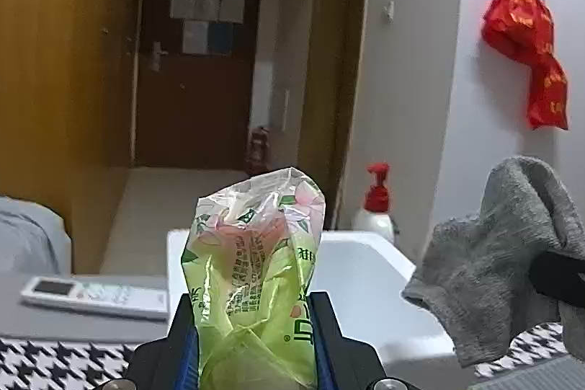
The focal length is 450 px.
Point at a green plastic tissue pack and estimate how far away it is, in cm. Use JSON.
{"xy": [251, 250], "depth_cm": 12.0}
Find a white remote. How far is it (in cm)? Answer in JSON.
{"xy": [106, 299], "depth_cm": 49.9}
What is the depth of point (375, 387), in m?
0.08
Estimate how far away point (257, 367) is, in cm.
9.6
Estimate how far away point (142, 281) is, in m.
0.57
